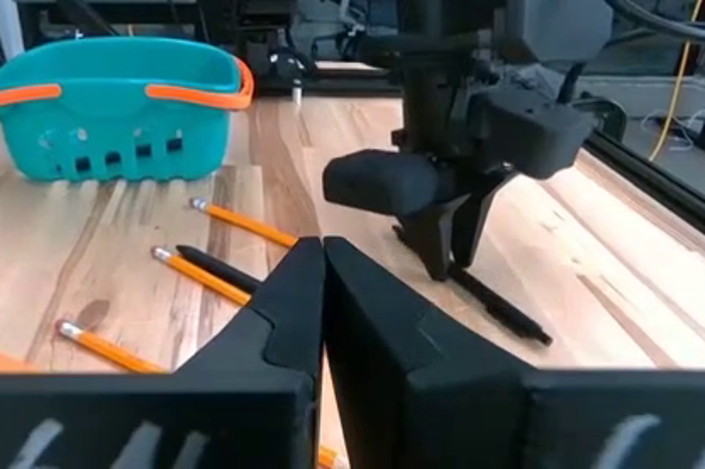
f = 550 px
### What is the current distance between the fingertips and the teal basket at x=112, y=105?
Estimated at 0.372 m.

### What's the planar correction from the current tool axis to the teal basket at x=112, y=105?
Move the gripper 0.142 m left and 0.056 m down.

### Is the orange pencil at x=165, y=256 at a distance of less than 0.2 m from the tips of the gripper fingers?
no

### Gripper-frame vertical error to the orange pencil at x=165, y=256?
Move 0.146 m down.

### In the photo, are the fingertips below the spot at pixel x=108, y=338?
No.

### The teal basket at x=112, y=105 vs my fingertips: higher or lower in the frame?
The teal basket at x=112, y=105 is higher in the frame.

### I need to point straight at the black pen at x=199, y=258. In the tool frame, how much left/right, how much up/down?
To line the gripper up with the black pen at x=199, y=258 in its own frame, it should move 0.064 m left and 0.146 m down.

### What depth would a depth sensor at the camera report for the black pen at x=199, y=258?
Depth: 0.396 m.

